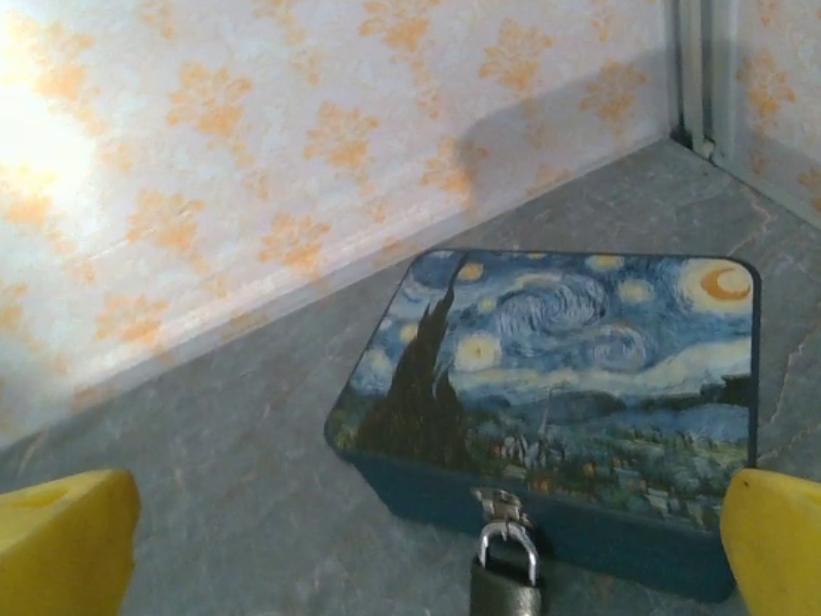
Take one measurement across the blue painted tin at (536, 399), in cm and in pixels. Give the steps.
Physical span ≈ 17.2 cm
Edge pixels: (353, 369), (756, 436)
Apparent span = √((756 - 353)² + (436 - 369)²) = 409 px
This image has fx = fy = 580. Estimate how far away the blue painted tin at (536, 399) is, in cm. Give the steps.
Distance from the camera = focal length × physical span / apparent span = 580 × 17.2 / 409 = 24.4 cm
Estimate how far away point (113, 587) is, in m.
0.09
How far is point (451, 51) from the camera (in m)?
0.41
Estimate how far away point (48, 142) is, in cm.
37.1
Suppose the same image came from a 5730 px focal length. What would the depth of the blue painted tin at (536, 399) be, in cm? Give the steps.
Distance from the camera = focal length × physical span / apparent span = 5730 × 17.2 / 409 = 241.0 cm
